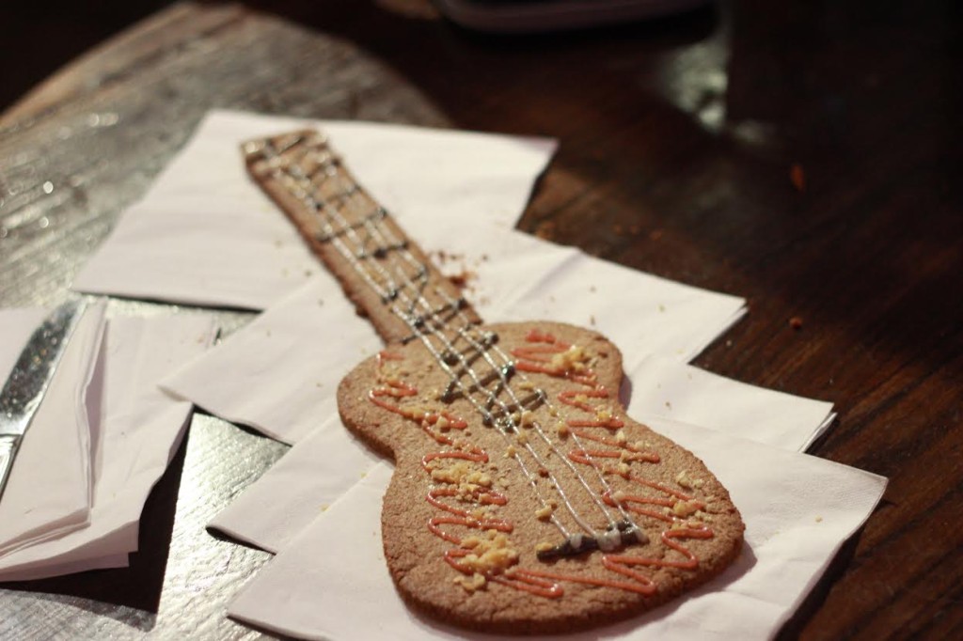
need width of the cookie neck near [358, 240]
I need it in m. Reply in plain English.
From the image, the width of the cookie neck near [358, 240] is estimated at 0.029 metres.
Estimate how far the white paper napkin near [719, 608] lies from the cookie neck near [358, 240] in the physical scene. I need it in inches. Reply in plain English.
The direct distance between the cookie neck near [358, 240] and the white paper napkin near [719, 608] works out to 8.2 inches.
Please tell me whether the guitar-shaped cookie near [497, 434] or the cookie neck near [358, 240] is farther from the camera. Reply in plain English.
Comparing the guitar-shaped cookie near [497, 434] with the cookie neck near [358, 240], the object at greater depth is the cookie neck.
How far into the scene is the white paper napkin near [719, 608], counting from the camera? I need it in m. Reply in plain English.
The camera sees the white paper napkin near [719, 608] at a depth of 0.408 metres.
